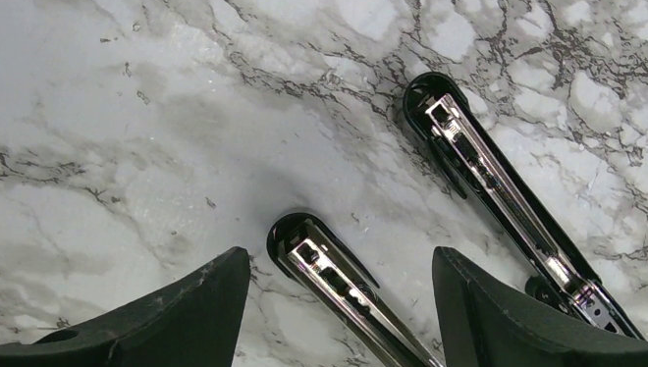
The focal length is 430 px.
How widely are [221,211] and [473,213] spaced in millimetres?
130

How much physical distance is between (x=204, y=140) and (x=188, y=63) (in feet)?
0.11

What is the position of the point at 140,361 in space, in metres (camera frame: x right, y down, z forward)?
(-0.031, 0.030, 0.074)

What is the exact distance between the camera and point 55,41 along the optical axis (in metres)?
0.18

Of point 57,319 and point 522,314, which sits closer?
point 522,314

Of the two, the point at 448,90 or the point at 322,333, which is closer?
the point at 448,90

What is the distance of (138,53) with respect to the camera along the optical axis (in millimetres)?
189

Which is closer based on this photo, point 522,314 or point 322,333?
point 522,314

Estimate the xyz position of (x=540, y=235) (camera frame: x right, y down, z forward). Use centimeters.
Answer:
(10.8, 2.6, 20.1)

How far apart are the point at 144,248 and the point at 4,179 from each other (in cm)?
6.3

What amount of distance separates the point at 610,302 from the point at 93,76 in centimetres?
27.1

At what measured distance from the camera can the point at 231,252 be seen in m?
0.14

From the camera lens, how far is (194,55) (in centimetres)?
19.2

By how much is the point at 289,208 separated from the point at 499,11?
140 millimetres

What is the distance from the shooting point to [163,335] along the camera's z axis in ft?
0.27

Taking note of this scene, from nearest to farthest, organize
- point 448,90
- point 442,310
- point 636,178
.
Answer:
1. point 442,310
2. point 448,90
3. point 636,178

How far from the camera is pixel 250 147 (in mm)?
202

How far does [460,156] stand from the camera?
0.18 m

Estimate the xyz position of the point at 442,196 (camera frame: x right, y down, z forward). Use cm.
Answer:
(6.2, 0.7, 21.8)

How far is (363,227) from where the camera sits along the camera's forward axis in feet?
0.71

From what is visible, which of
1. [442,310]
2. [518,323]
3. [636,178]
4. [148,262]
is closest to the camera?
[518,323]

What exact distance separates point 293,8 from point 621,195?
0.21 meters

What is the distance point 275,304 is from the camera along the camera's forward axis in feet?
0.72
